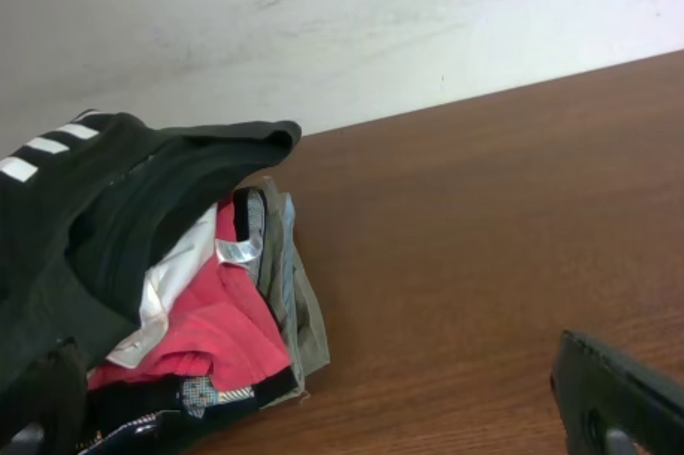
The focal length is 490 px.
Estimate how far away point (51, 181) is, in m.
0.313
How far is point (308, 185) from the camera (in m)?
0.521
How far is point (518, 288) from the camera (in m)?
0.332
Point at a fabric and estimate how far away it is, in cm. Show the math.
Pixel: (169, 276)
Edges: (146, 273), (180, 293)
Apparent size = sqrt((180 - 146)**2 + (293 - 273)**2) = 39 px
Actual size ~ 2.1 cm
Distance = focal length * actual size / apparent size = 490 * 2.1 / 39 = 26.4 cm
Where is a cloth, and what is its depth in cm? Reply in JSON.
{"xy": [11, 275], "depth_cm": 26.5}
